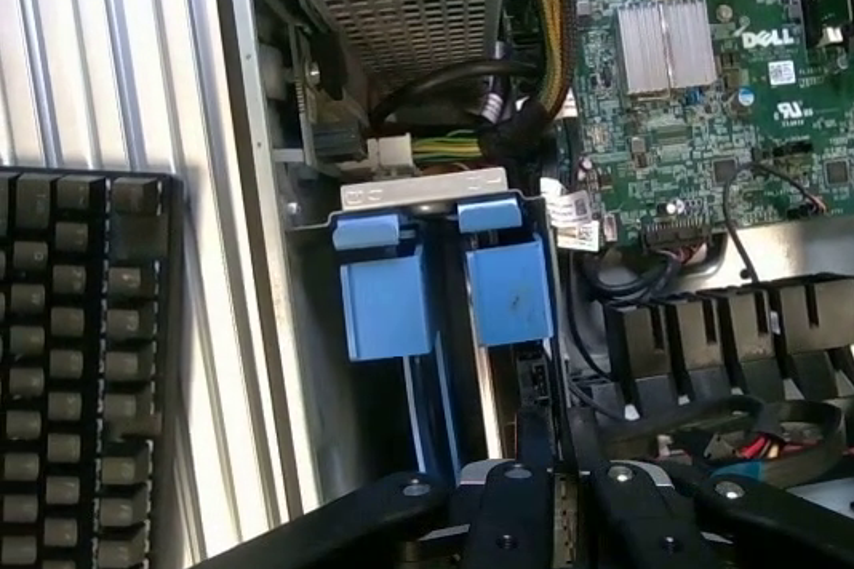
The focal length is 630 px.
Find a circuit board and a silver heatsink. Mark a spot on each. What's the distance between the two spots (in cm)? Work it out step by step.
Circuit board: at (845, 117), depth ≈ 31.9 cm
Silver heatsink: at (666, 51), depth ≈ 30.4 cm
Gap in the image plane ≈ 10.0 cm
Depth gap = 31.9 - 30.4 = 1.5 cm
Straight-line distance = √(gap in the image plane² + depth gap²) = √(10.0² + 1.5²) = 10.1 cm
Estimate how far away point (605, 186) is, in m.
0.311
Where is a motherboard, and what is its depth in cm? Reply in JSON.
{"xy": [798, 8], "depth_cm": 31.7}
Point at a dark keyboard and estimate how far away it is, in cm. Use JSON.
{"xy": [87, 240], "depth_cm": 28.5}
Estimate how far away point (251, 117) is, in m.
0.154
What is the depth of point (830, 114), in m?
0.319
